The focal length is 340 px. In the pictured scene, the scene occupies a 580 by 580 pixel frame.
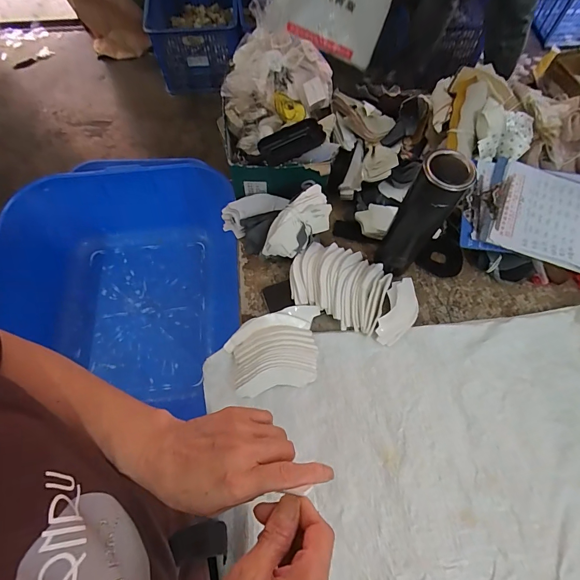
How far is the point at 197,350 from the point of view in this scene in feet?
2.64

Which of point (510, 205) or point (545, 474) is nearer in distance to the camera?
point (545, 474)

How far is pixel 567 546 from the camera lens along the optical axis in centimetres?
44.0

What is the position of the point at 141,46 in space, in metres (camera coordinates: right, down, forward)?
(-0.769, -1.263, 1.778)

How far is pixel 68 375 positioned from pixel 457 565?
50.4 centimetres

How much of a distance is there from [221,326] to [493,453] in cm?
57.9

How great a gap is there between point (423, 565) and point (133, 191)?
35.12 inches

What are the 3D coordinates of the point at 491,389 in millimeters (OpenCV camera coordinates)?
(303, 150, 517)

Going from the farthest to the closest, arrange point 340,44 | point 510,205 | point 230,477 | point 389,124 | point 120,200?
1. point 340,44
2. point 120,200
3. point 389,124
4. point 510,205
5. point 230,477

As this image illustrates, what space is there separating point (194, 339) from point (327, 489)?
472mm

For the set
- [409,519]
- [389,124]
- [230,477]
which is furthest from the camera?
[389,124]

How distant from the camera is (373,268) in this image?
0.57 m

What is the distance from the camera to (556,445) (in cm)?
49.5

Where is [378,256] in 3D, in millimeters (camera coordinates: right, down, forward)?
(151, -58, 585)

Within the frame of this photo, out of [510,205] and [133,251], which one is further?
[133,251]

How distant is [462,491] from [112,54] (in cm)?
240.8

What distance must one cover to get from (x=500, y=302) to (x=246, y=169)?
48.9 cm

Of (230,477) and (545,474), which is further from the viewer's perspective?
(545,474)

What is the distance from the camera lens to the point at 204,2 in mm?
2001

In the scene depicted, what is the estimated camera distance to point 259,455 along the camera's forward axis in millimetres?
265

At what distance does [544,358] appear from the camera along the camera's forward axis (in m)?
0.53

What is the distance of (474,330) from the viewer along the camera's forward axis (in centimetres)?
54.5

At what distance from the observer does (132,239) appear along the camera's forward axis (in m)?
0.90
